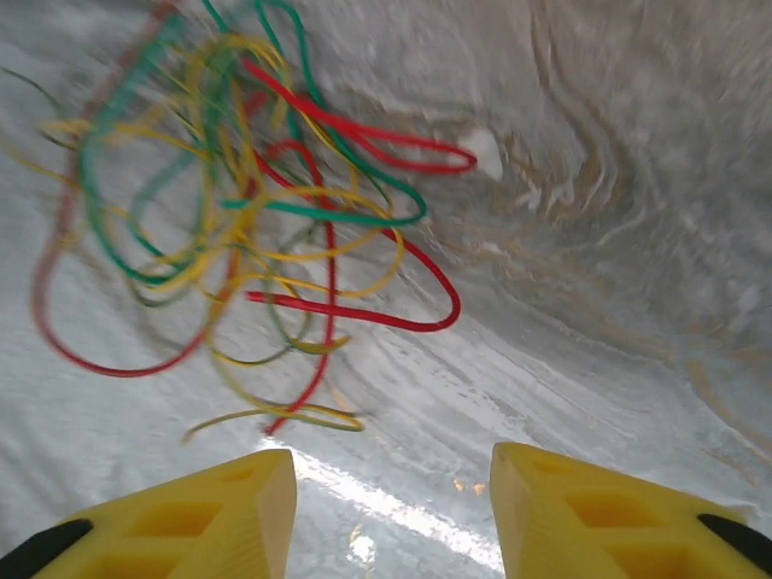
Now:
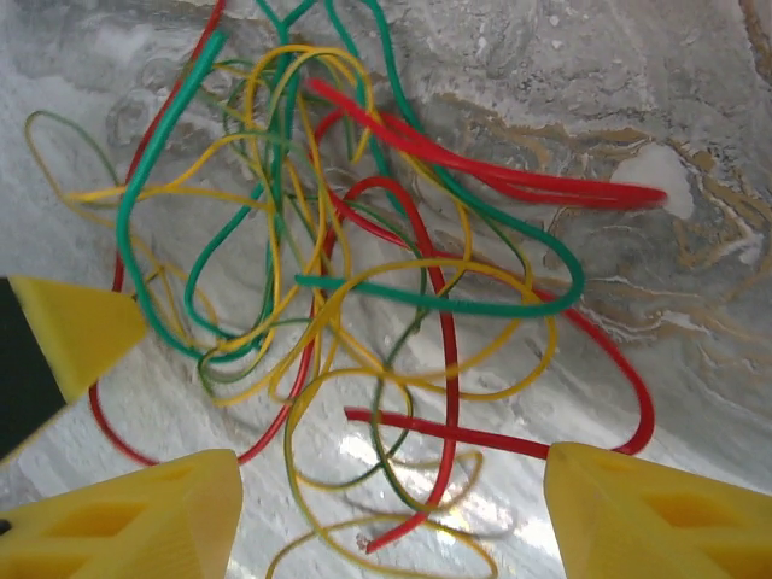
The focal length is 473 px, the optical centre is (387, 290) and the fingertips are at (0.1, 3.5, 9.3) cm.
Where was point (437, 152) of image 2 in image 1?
[333, 118]
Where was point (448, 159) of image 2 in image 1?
[340, 122]
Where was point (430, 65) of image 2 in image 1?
[334, 63]
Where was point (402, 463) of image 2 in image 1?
[298, 346]
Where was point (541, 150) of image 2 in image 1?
[408, 129]
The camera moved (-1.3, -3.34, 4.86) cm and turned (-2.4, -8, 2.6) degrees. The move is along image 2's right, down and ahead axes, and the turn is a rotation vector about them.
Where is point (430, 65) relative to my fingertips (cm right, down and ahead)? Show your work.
In image 1: (334, 63)
Lens distortion: small
Corrected for the turn = (334, 63) rotated by (2.4, 8, -2.6) degrees = (389, 41)
Disparity in x = 389 - 430 = -41 px
Pixels from centre = 389 - 387 = 2 px
Depth = (focal length * move right - pixels from centre * move ahead) / disparity = (473 * (-1.3) - 2 * 4.86) / (-41) = (-614.9 - 9.72) / (-41) = -624.62 / (-41) = 15.2 cm
Right of the camera = (x - centre x) * depth / focal length = (430 - 387) * 15.2 / 473 = 1.4 cm
Down from the camera = (y - centre y) * depth / focal length = (65 - 290) * 15.2 / 473 = -7.2 cm
From the fingertips = (right, down, depth) - fingertips = (1.4, -7.2, 15.2) - (0.1, 3.5, 9.3) = (1.3, -10.7, 5.9) cm
If I closed now, would that point be between the fingertips? no
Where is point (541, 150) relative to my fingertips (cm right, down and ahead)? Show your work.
In image 1: (408, 129)
Lens distortion: small
Corrected for the turn = (408, 129) rotated by (2.4, 8, -2.6) degrees = (468, 102)
Disparity in x = 468 - 541 = -73 px
Pixels from centre = 468 - 387 = 81 px
Depth = (focal length * move right - pixels from centre * move ahead) / disparity = (473 * (-1.3) - 81 * 4.86) / (-73) = (-614.9 - 393.66) / (-73) = -1008.56 / (-73) = 13.8 cm
Right of the camera = (x - centre x) * depth / focal length = (541 - 387) * 13.8 / 473 = 4.5 cm
Down from the camera = (y - centre y) * depth / focal length = (150 - 290) * 13.8 / 473 = -4.1 cm
From the fingertips = (right, down, depth) - fingertips = (4.5, -4.1, 13.8) - (0.1, 3.5, 9.3) = (4.4, -7.6, 4.5) cm
If I closed now, would that point be between the fingertips? no
